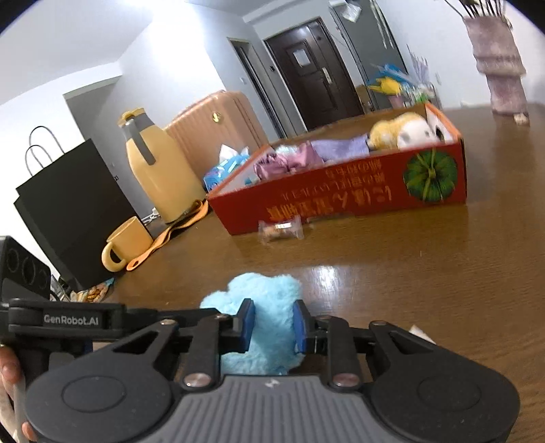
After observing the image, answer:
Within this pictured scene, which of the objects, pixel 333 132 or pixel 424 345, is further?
pixel 333 132

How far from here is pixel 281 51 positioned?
3675 millimetres

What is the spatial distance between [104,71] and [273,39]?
2994mm

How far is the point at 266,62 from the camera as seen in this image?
143.12 inches

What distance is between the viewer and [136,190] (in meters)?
3.832

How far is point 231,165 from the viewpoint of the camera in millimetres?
544

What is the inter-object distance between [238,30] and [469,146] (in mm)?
4344

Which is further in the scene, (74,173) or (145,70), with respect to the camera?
(145,70)

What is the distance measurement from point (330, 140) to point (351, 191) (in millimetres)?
218

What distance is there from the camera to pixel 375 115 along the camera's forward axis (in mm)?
376

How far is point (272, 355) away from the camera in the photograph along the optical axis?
0.127 meters

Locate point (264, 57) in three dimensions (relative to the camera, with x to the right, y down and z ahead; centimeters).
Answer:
(-16.5, -338.5, 362.2)

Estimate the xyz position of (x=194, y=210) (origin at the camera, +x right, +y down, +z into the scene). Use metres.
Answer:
(-0.192, -0.086, 0.588)

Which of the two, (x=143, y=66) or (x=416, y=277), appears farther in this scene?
(x=143, y=66)

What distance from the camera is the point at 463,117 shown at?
1.289ft

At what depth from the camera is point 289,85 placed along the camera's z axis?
13.421ft

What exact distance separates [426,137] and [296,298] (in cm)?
28.9

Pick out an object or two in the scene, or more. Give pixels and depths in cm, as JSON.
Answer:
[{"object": "box", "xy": [341, 197], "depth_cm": 26.6}]
